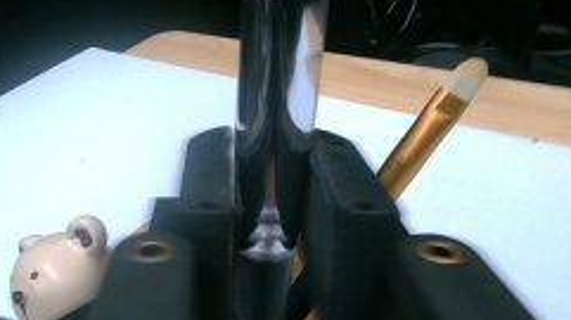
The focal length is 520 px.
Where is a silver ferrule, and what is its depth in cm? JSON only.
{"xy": [283, 20], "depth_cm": 8.1}
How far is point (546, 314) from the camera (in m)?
0.193
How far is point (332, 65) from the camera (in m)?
0.432
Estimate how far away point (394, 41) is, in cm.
177.7
